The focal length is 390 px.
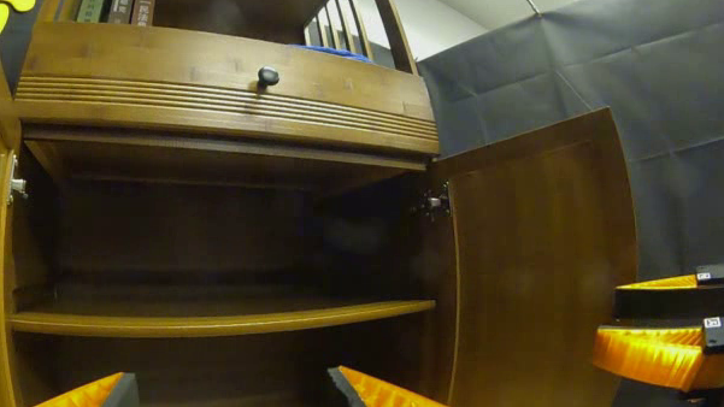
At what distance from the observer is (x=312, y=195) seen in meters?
0.819

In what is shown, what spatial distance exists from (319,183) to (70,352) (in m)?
0.615

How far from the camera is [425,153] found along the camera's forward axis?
57.5 cm

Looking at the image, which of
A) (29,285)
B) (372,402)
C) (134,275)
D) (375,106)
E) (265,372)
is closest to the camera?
(372,402)

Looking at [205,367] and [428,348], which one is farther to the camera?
[205,367]

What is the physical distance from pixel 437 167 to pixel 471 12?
2546mm

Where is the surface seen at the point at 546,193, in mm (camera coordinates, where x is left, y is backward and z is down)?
(-230, -435, -12)

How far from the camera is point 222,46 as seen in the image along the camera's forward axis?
0.420 meters

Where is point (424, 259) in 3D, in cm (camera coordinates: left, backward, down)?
(-10.0, -59.0, 9.6)

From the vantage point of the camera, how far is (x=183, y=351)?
26.10 inches

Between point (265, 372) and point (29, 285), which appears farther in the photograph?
point (265, 372)

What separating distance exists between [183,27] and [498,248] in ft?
2.900

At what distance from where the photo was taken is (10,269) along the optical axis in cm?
25.3

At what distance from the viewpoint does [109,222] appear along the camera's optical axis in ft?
1.944

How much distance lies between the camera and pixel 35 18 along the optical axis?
0.581m

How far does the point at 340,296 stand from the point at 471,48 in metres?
1.289

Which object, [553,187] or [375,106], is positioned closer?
[553,187]

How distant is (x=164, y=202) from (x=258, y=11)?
0.624 metres

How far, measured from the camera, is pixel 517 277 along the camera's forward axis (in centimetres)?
45.9

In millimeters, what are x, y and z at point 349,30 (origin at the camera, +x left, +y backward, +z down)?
(0, -824, -450)

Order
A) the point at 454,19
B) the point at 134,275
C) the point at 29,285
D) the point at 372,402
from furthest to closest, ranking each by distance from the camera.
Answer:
the point at 454,19
the point at 134,275
the point at 29,285
the point at 372,402

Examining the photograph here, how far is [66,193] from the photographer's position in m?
0.549

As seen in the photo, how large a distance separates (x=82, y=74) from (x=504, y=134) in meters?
1.339
